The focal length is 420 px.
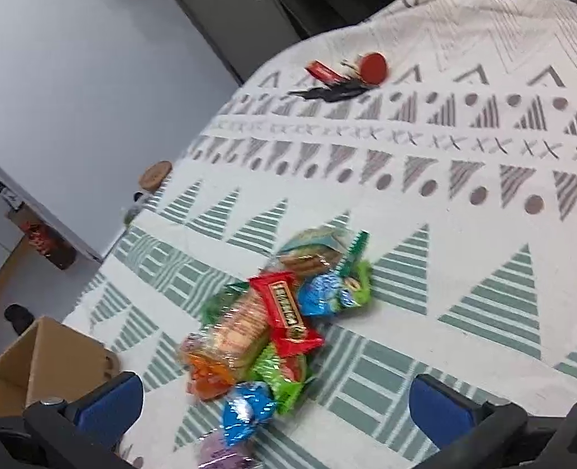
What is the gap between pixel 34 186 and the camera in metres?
1.247

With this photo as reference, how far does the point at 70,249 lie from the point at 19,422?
1.928 metres

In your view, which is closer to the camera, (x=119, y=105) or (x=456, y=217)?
(x=456, y=217)

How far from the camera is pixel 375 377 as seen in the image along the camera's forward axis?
0.820 feet

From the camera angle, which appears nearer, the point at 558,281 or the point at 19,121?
the point at 558,281

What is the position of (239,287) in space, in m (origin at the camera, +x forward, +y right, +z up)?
(0.352, -0.042, -0.045)

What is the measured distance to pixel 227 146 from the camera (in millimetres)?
570

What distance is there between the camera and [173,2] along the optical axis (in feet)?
4.754

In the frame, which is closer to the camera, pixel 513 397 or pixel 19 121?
pixel 513 397

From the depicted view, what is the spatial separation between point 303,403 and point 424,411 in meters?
0.169

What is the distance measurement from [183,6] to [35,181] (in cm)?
89.5

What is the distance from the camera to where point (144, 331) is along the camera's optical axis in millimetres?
419

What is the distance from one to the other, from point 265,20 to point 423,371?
1.402 m

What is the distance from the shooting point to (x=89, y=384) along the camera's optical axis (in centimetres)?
33.0

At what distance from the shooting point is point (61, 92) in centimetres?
124.5

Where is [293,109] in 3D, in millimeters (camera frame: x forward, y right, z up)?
(536, 7, 166)

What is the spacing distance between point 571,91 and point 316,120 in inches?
11.55

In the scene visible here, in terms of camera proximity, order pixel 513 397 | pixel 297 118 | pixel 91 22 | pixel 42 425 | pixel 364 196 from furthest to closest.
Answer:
pixel 91 22
pixel 297 118
pixel 364 196
pixel 513 397
pixel 42 425

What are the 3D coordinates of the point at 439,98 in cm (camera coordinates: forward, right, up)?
(39.9, 15.7, 14.4)

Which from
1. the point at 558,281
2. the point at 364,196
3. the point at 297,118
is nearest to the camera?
the point at 558,281

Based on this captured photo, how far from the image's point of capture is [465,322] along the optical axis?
0.240 metres

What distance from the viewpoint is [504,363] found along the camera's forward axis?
208 millimetres

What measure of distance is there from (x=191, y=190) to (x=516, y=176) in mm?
402
